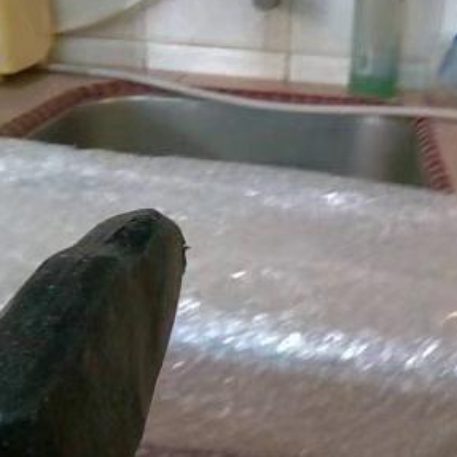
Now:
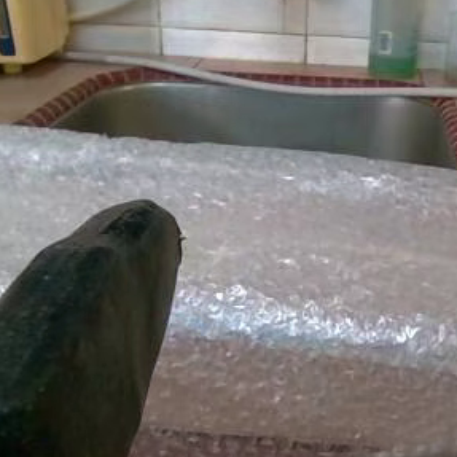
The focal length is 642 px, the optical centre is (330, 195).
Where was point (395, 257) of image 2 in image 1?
[349, 273]
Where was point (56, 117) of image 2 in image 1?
[33, 127]
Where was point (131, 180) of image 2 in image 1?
[95, 193]
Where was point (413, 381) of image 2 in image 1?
[359, 397]
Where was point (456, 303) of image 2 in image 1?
[406, 320]
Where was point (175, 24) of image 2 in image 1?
[159, 39]
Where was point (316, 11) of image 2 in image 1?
[298, 30]
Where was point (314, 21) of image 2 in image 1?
[296, 39]
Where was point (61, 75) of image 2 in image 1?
[41, 86]
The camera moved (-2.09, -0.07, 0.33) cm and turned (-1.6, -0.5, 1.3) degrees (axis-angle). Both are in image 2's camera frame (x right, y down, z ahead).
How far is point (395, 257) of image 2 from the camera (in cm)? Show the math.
Match in image 1: (349, 273)
Lens distortion: small
Without the rotation = (349, 273) rotated by (1.6, 0.5, -1.3) degrees = (356, 254)
Parallax in x = 356 - 395 = -39 px
Pixels from centre = 356 - 330 = 26 px
Depth = (focal length * move right - pixels from centre * move ahead) / parallax = (642 * (-2.09) - 26 * 0.33) / (-39) = (-1341.78 - 8.58) / (-39) = -1350.36 / (-39) = 34.6 cm
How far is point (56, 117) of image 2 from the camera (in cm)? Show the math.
Match in image 1: (33, 127)
Lens distortion: small
Without the rotation = (33, 127) rotated by (1.6, 0.5, -1.3) degrees = (37, 116)
Parallax in x = 37 - 56 = -19 px
Pixels from centre = 37 - 330 = -293 px
Depth = (focal length * move right - pixels from centre * move ahead) / parallax = (642 * (-2.09) - (-293) * 0.33) / (-19) = (-1341.78 - (-96.69)) / (-19) = -1245.09 / (-19) = 65.5 cm
